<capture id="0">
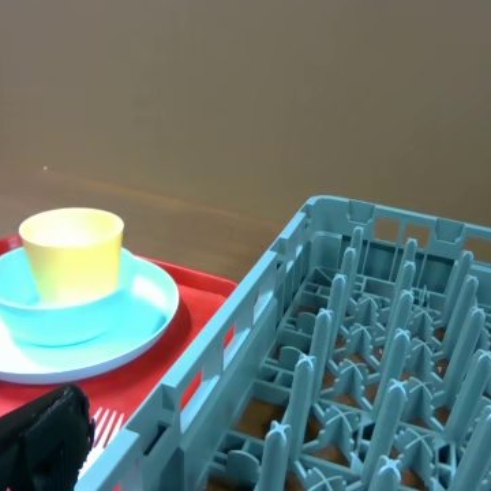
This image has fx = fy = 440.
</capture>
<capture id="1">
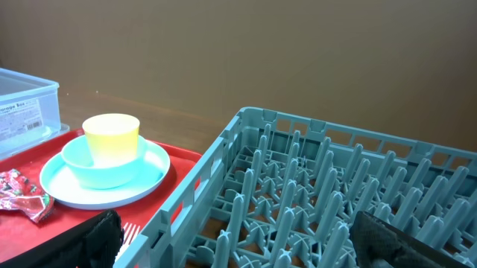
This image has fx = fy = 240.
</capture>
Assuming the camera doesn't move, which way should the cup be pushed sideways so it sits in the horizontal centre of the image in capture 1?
Right.
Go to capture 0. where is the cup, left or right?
Left.
